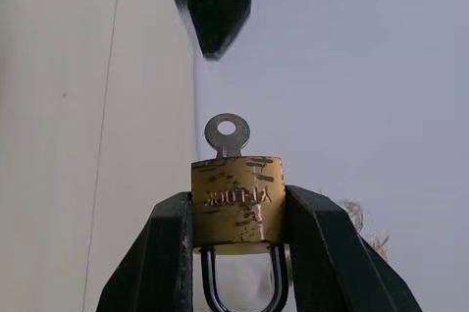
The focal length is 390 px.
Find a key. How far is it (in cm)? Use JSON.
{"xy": [228, 134], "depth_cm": 11.1}
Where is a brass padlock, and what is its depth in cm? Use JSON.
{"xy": [237, 202], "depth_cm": 9.4}
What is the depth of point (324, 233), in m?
0.073
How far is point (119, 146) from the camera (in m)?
0.403
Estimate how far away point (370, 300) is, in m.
0.061
